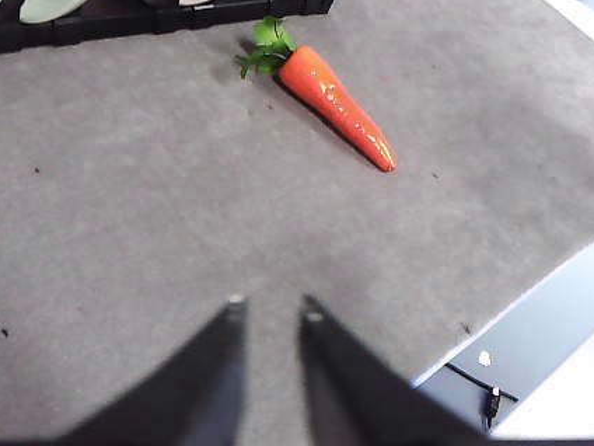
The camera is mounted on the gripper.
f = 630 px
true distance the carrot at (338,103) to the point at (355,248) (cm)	14
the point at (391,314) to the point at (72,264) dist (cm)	23
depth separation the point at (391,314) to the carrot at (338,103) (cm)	9
